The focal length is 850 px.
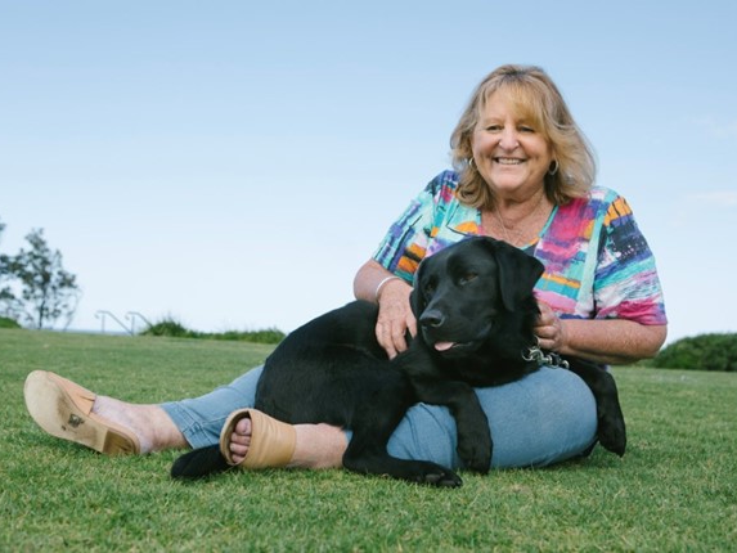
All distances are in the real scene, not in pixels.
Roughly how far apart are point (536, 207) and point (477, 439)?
144 centimetres

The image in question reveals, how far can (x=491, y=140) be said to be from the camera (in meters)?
3.84

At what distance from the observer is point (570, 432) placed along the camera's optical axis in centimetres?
319

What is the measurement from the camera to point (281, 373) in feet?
10.7

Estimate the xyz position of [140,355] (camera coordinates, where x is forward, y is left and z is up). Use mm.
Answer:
(10676, 2864, -995)

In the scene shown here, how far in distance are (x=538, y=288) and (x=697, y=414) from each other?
2942 millimetres

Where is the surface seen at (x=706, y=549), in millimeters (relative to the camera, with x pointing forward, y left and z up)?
(2012, -806, -651)

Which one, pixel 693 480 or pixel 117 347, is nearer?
pixel 693 480

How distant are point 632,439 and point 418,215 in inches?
63.7

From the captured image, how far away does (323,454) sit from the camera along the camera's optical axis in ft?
9.48

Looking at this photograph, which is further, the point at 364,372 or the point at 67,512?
the point at 364,372

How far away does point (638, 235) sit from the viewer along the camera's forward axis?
3796mm

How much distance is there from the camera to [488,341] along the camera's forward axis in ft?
10.7

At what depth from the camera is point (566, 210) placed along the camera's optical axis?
12.8ft

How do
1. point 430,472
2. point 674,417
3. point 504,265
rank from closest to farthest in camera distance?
point 430,472, point 504,265, point 674,417

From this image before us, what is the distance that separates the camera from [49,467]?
2.85 meters

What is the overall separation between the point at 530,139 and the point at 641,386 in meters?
6.00

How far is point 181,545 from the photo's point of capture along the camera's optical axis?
1.92 metres

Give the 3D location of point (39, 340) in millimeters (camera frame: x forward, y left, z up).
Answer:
(13591, 5270, -1019)

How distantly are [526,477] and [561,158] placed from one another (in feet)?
5.09

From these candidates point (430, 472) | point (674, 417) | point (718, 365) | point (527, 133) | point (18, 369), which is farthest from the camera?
point (718, 365)

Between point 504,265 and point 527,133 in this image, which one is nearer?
point 504,265

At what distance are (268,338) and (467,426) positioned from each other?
1638cm
